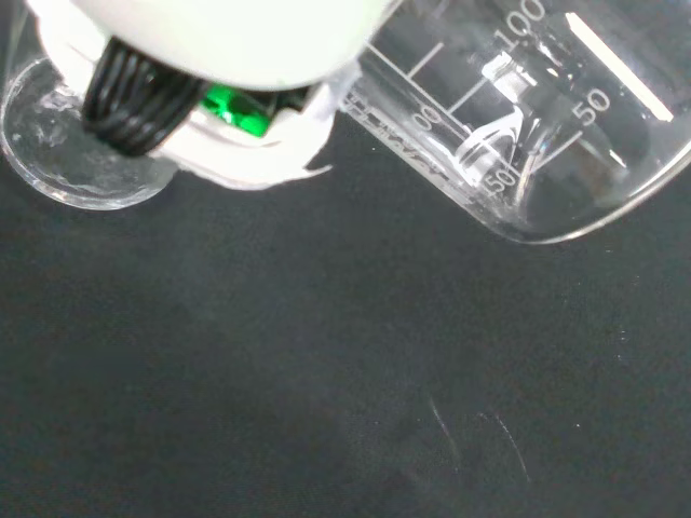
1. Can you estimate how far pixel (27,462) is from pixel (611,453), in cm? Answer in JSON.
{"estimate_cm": 26.0}
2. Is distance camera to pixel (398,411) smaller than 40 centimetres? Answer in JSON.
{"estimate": true}
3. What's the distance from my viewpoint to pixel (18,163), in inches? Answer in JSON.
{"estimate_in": 8.7}
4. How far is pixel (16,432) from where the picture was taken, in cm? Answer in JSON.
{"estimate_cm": 19.8}
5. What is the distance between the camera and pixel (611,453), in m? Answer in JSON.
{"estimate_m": 0.325}
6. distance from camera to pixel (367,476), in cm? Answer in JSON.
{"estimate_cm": 25.3}
